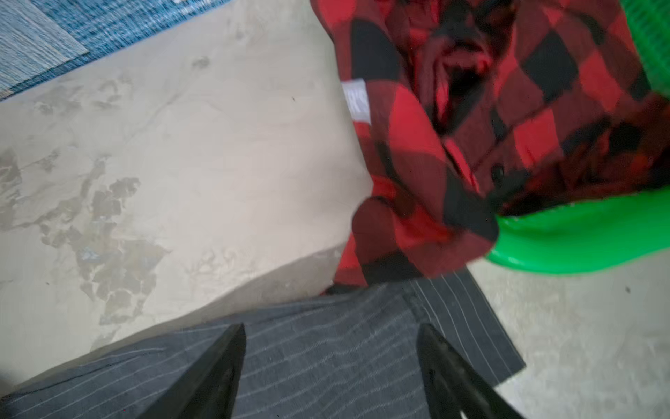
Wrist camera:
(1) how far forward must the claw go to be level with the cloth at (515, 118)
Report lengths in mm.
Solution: 107 mm ahead.
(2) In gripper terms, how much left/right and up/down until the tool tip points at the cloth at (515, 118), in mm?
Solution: You'd go 129 mm to the right and 65 mm up.
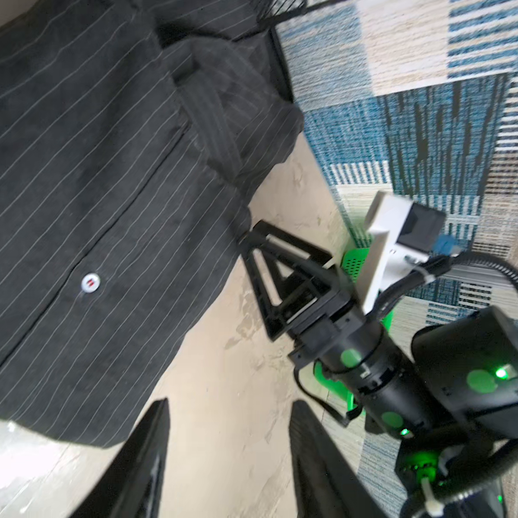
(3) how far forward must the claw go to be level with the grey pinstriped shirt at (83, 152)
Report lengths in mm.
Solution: 121 mm ahead.
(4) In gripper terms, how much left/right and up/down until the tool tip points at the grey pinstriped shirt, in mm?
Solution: You'd go 86 mm to the left and 59 mm up.
